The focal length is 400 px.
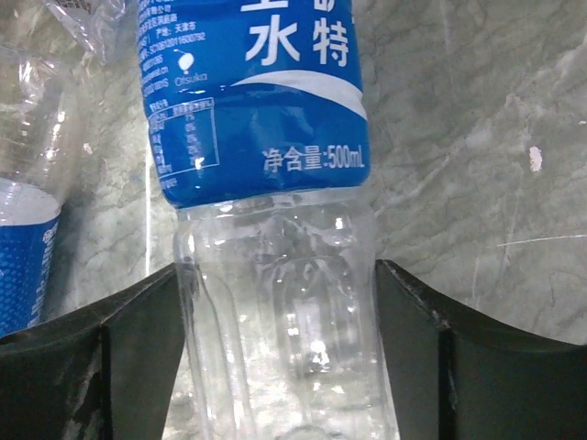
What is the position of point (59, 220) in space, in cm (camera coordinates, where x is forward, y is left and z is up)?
(19.8, 11.6, 0.0)

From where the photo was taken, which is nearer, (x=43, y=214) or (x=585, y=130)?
(x=585, y=130)

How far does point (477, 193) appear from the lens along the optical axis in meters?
0.140

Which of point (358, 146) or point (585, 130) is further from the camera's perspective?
point (585, 130)

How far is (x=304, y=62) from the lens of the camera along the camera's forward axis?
9.5 centimetres

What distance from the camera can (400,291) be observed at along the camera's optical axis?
0.107 metres

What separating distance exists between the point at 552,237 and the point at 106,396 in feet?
0.462

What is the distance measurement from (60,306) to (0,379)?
174mm

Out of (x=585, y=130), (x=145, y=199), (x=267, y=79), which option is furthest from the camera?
(x=145, y=199)

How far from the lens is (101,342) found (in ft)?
0.256

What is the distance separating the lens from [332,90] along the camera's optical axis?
0.097 m

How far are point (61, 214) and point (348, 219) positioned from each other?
0.473 ft

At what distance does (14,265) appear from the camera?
163mm

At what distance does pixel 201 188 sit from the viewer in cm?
9.9

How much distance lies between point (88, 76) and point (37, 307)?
0.110 m

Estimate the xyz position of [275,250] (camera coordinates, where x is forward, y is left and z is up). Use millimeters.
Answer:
(149, 7, -11)

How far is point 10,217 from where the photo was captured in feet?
0.511

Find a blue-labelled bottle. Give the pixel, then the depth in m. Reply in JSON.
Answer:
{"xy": [253, 92], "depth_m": 0.095}
